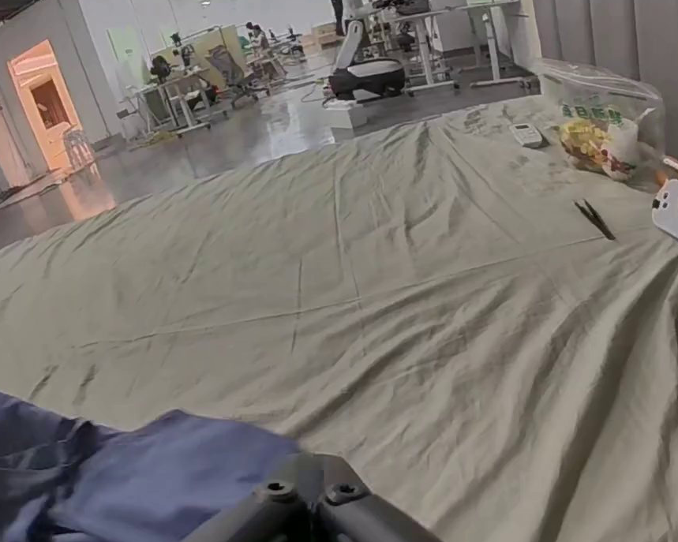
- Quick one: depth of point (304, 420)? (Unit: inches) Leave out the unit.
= 15.7
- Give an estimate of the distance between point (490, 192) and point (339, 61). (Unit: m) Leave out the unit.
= 3.793
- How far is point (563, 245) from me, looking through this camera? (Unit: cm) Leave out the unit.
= 52.4
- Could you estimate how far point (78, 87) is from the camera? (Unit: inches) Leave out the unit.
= 241.4
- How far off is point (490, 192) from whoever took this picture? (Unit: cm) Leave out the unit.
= 69.7
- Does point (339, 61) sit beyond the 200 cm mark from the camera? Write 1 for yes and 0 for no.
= 1
